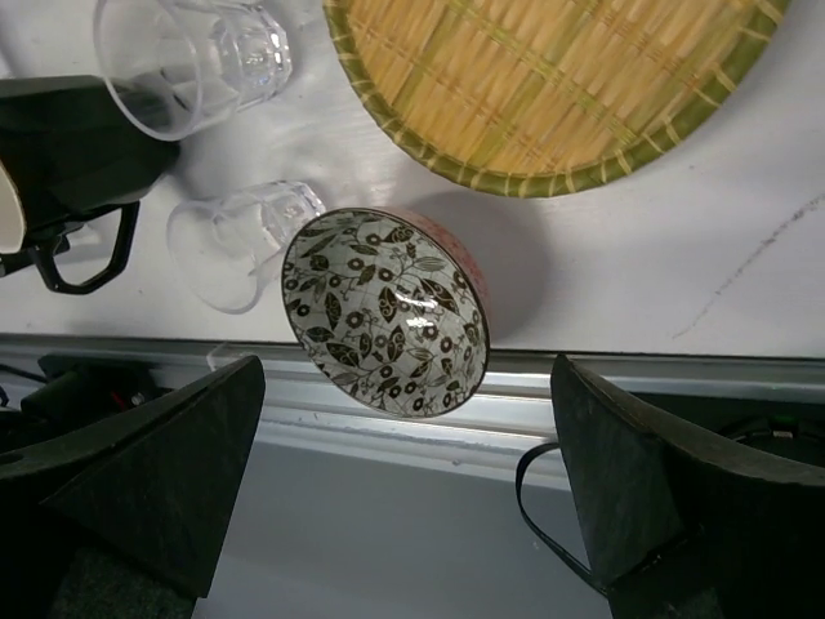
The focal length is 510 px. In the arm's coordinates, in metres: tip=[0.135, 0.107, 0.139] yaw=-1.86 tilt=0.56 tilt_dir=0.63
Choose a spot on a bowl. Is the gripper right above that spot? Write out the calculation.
Bowl: pixel (384, 293)
Going straight down, the gripper lands at: (534, 220)
Offset right in the image ≈ -0.071 m
Offset up in the image ≈ -0.045 m
Image right, in the arm's axes = (cos(yaw), sin(yaw)) = (cos(-1.86), sin(-1.86)) = (-0.285, -0.958)
Image up, in the arm's axes = (-sin(yaw), cos(yaw)) = (0.958, -0.285)
Move = offset right * image right + offset up * image up = -0.071 * (-0.285, -0.958) + (-0.045) * (0.958, -0.285) = (-0.023, 0.081) m
Goal = tip + move = (0.135, 0.107) + (-0.023, 0.081) = (0.112, 0.188) m
Distance to move = sqrt((-0.023)^2 + 0.081^2) = 0.084 m
Lined up (within 0.02 m)? 0.084 >= 0.02, so no
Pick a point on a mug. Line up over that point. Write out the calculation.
Mug: pixel (79, 164)
Going straight down, the gripper lands at: (534, 220)
Offset right in the image ≈ -0.226 m
Offset up in the image ≈ 0.020 m
Image right, in the arm's axes = (cos(yaw), sin(yaw)) = (cos(-1.86), sin(-1.86)) = (-0.285, -0.958)
Image up, in the arm's axes = (-sin(yaw), cos(yaw)) = (0.958, -0.285)
Move = offset right * image right + offset up * image up = -0.226 * (-0.285, -0.958) + 0.020 * (0.958, -0.285) = (0.084, 0.211) m
Goal = tip + move = (0.135, 0.107) + (0.084, 0.211) = (0.219, 0.318) m
Distance to move = sqrt(0.084^2 + 0.211^2) = 0.227 m
Lined up before moving (within 0.02 m)? 0.227 >= 0.02, so no
